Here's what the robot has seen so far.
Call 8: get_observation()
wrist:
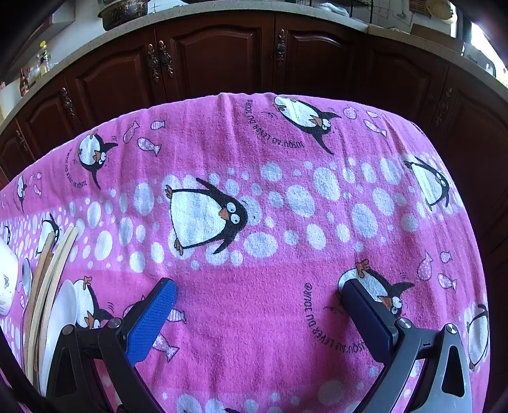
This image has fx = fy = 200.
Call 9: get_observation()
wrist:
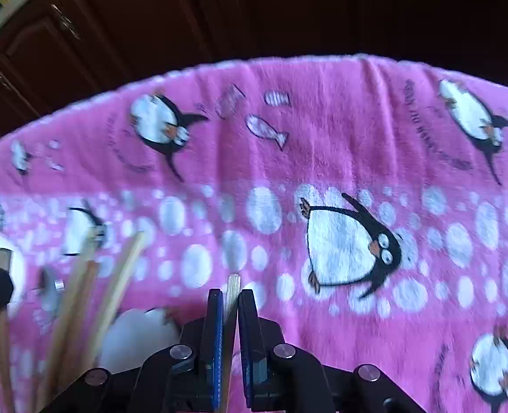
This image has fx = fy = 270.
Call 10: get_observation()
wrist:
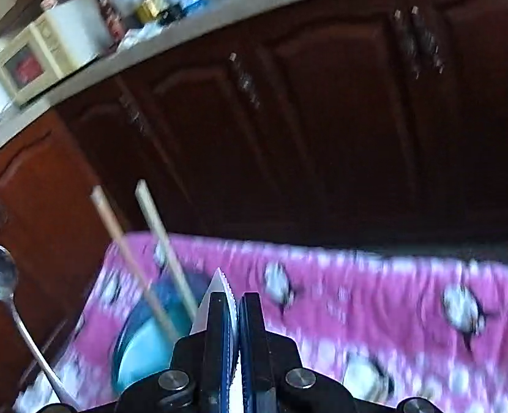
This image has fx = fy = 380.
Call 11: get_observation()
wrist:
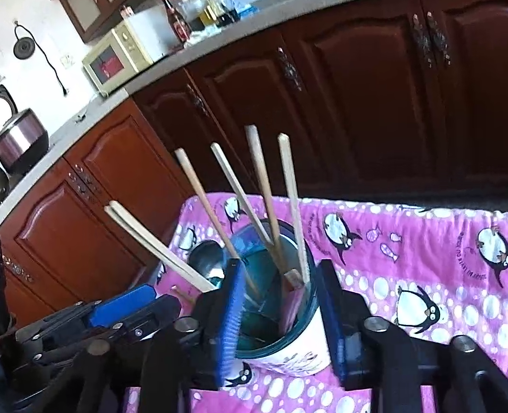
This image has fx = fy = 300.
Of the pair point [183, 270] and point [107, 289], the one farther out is point [107, 289].
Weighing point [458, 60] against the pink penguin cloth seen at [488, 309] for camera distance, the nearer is the pink penguin cloth seen at [488, 309].
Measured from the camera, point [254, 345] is 232 mm away.
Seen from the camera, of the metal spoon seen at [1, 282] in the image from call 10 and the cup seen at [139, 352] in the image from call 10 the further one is the cup.
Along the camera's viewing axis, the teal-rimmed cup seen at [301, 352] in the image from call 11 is 225 mm out.
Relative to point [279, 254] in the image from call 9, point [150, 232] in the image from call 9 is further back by 27 mm.
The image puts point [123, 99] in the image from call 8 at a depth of 535 mm.
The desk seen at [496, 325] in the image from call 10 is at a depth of 257 mm.
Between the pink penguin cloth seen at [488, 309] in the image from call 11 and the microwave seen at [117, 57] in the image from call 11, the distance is 1656 mm.
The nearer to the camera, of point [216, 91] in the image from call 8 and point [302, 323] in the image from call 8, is point [302, 323] in the image from call 8.
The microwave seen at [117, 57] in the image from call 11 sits 1264 mm from the camera.
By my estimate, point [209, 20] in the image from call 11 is 1023 mm from the camera.
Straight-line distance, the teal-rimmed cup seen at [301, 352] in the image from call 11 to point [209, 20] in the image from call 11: 1208 mm.
